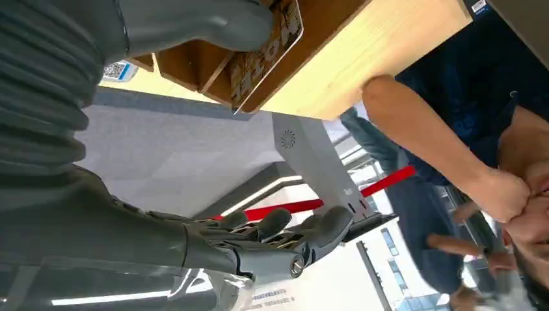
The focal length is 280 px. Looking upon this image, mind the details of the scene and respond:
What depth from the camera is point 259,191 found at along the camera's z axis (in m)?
3.597

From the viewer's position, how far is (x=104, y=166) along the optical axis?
6.700ft

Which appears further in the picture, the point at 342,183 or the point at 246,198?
the point at 246,198

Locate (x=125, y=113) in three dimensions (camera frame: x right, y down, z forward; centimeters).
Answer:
(-84.2, -23.7, 158.5)

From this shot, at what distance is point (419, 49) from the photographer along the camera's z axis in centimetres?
48.4

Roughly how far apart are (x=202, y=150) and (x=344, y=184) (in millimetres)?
1456

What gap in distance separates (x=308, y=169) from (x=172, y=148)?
128.0cm

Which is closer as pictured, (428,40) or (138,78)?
(138,78)

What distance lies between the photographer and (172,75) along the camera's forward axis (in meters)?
0.163

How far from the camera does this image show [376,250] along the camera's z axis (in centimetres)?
393.9

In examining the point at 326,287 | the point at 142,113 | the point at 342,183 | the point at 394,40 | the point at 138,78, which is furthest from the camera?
the point at 326,287

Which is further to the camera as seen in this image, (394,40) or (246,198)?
(246,198)

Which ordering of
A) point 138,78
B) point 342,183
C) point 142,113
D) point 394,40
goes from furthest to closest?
point 142,113 > point 342,183 > point 394,40 > point 138,78

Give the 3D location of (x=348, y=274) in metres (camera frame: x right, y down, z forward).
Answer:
(0.934, 1.500, 3.528)

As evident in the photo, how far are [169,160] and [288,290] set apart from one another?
7.152 feet

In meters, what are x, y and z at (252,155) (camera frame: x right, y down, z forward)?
(-0.232, -0.003, 2.940)

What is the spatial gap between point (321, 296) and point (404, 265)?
1.365 metres

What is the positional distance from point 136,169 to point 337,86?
216.9 centimetres

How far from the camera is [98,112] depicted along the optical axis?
1.501 meters

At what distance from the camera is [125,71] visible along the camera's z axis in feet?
0.862

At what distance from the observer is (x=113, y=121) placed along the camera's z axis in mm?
1613

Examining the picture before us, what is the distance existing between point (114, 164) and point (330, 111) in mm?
1976

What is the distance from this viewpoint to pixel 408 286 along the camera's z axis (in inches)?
145.54
